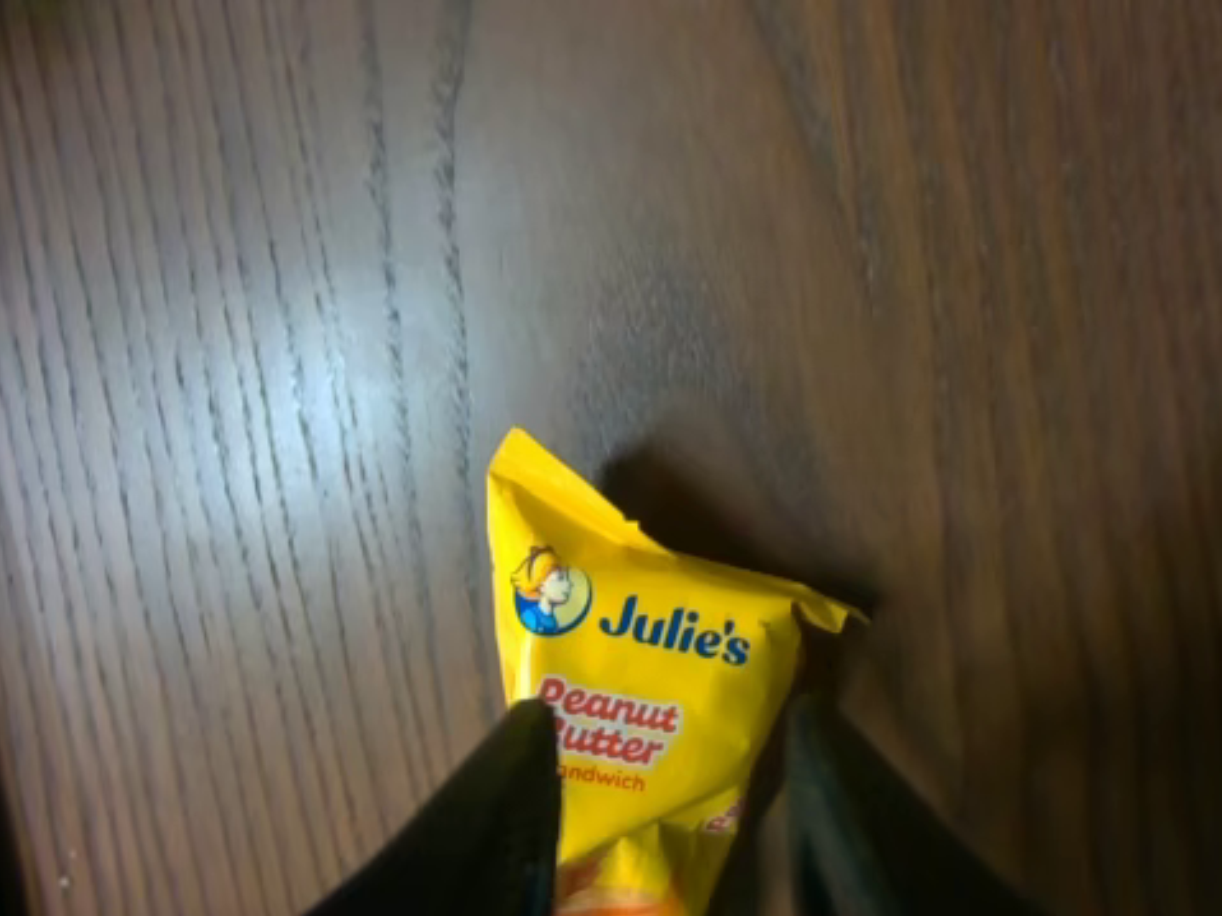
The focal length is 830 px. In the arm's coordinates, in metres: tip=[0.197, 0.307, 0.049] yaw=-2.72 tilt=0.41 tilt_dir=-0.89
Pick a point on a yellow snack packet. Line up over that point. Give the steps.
Yellow snack packet: at (649, 636)
Where the gripper would land: (679, 692)
Gap right in the image ~ -0.004 m
Gap up in the image ~ 0.008 m
Image right, in the arm's axes = (cos(yaw), sin(yaw)) = (cos(-2.72), sin(-2.72)) = (-0.912, -0.409)
Image up, in the arm's axes = (-sin(yaw), cos(yaw)) = (0.409, -0.912)
Move = gap right * image right + gap up * image up = -0.004 * (-0.912, -0.409) + 0.008 * (0.409, -0.912) = (0.007, -0.006) m
Goal = tip + move = (0.197, 0.307) + (0.007, -0.006) = (0.204, 0.301) m
Distance to move = sqrt(0.007**2 + (-0.006)**2) = 0.009 m
Already lined up (within 0.02 m)? 0.009 < 0.02, so yes
